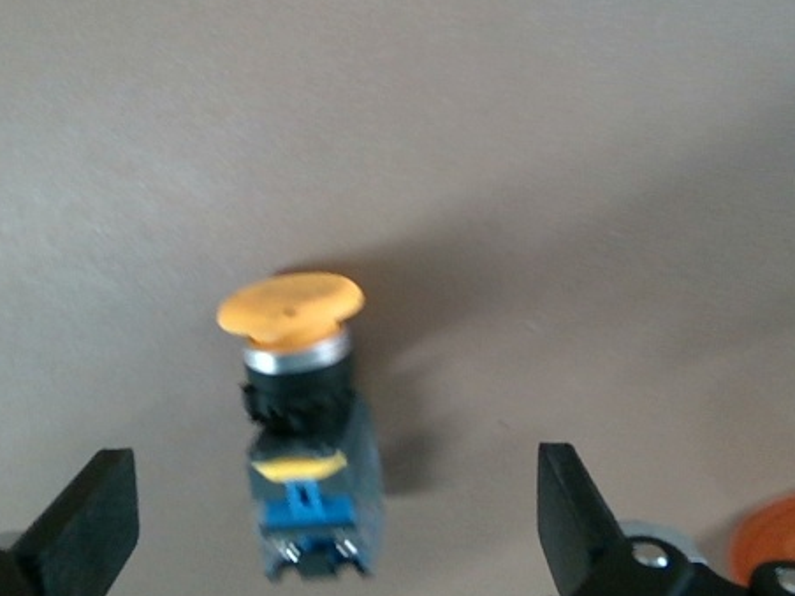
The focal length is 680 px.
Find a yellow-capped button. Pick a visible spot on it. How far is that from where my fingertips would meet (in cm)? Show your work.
Where the fingertips would meet: at (341, 462), depth ≈ 16.4 cm
Yellow-capped button: at (285, 312), depth ≈ 18.0 cm
Ahead = object depth - fingertip depth = 18.0 - 16.4 = 1.6 cm
Right of the fingertips ≈ -1.5 cm
Down from the fingertips ≈ -3.4 cm
Straight-line distance = √(ahead² + right² + down²) = √(1.6² + (-1.5)² + (-3.4)²) = 4.0 cm
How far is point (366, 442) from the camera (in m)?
0.20
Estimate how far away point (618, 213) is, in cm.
18.9
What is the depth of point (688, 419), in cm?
19.7
